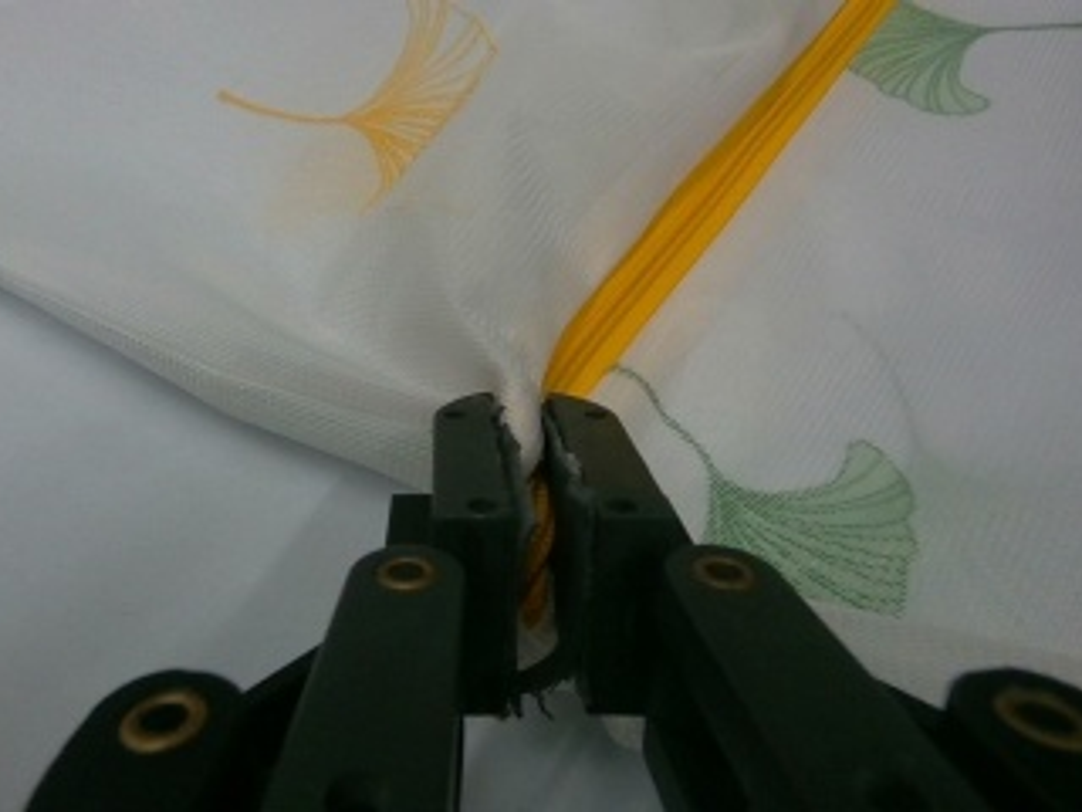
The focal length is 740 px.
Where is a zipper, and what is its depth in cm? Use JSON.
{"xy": [708, 187], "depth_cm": 15.5}
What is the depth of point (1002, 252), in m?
0.142
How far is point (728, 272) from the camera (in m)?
0.140
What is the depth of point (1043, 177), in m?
0.161
